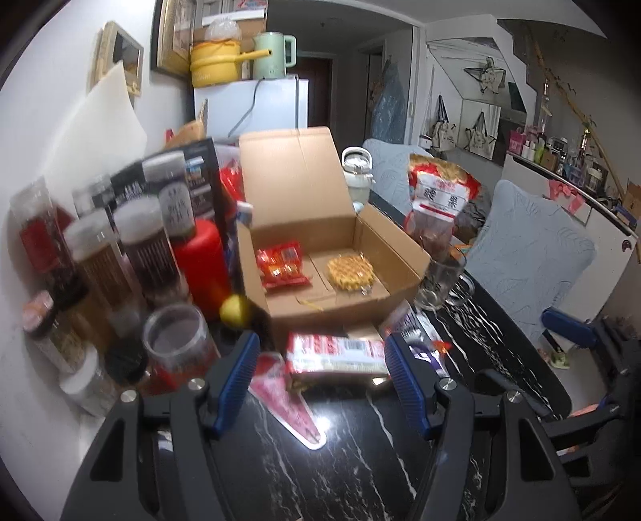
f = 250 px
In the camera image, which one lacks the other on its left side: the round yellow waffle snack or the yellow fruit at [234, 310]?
the yellow fruit
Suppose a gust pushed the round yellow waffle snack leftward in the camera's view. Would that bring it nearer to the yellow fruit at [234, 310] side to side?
yes
